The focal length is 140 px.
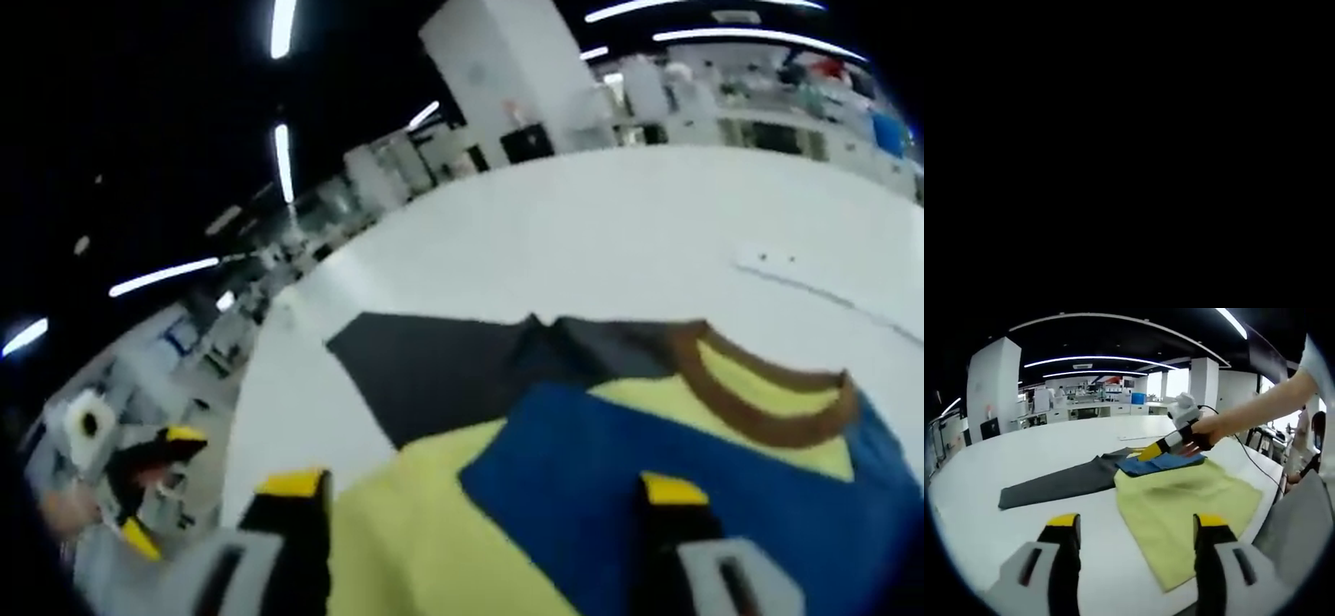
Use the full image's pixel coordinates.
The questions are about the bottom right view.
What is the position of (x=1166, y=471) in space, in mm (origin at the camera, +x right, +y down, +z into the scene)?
(88, 36, 367)

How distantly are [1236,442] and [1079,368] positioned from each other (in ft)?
23.09

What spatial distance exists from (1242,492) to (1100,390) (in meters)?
6.35

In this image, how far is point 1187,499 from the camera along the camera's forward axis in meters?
0.27

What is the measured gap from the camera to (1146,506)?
0.824 feet

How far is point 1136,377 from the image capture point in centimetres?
632.0

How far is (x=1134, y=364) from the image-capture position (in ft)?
18.29

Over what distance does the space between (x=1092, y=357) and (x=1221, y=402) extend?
5.24 metres

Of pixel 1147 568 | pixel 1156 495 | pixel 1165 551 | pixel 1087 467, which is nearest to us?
pixel 1147 568

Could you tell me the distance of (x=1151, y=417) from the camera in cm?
115.8

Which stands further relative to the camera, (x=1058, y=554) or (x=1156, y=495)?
(x=1156, y=495)

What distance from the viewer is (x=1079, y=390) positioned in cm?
522.4

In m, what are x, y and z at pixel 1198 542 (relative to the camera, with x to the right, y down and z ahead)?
(0.046, 0.062, 0.077)

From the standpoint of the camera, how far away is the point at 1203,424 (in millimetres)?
277

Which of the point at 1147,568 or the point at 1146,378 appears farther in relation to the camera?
the point at 1146,378

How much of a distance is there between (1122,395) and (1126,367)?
431.2 centimetres

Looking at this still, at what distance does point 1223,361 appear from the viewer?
3.01 m
